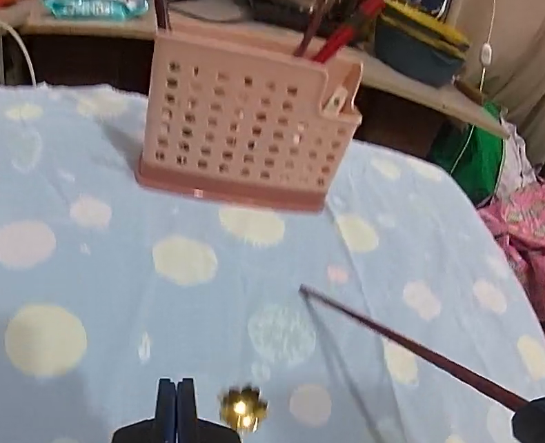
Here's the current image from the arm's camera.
Input: I need to know if the spot at pixel x=368, y=50 is closer than 20 in to the camera.
A: No
B: Yes
Output: A
Input: Which is the more distant of the spot at pixel x=43, y=191 and the spot at pixel x=67, y=132?
A: the spot at pixel x=67, y=132
B: the spot at pixel x=43, y=191
Output: A
Input: Going by depth from the camera, is the spot at pixel x=223, y=221 the nearer one relative to the spot at pixel x=62, y=46?
A: No
B: Yes
Output: B
Input: i need the depth for the spot at pixel x=437, y=426
A: 1.2 in
B: 10.7 in
C: 2.5 in
D: 5.2 in
Output: B
Input: Does the spot at pixel x=337, y=345 lie beyond 8 in of the camera?
A: No
B: Yes
Output: B
Input: I need the actual distance from the spot at pixel x=62, y=46 to the spot at pixel x=337, y=345, not the on-screen one.
A: 51.6 in
B: 32.3 in
C: 131.8 in
D: 82.5 in
Output: B
